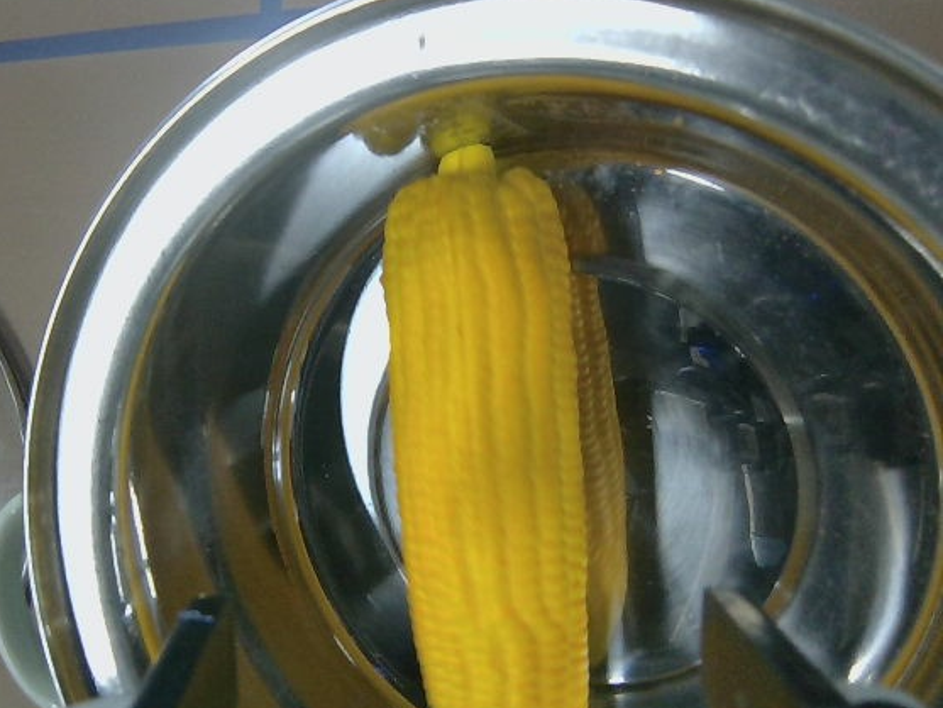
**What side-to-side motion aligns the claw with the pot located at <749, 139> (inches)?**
My estimate is 2.1 inches to the right.

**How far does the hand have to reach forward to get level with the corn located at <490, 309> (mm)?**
27 millimetres in the pointing direction.

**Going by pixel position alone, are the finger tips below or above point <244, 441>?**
In the photo, the finger tips are below point <244, 441>.

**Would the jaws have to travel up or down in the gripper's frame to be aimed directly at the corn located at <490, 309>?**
The gripper should go up.

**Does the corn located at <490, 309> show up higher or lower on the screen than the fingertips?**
The corn located at <490, 309> is higher in the image.

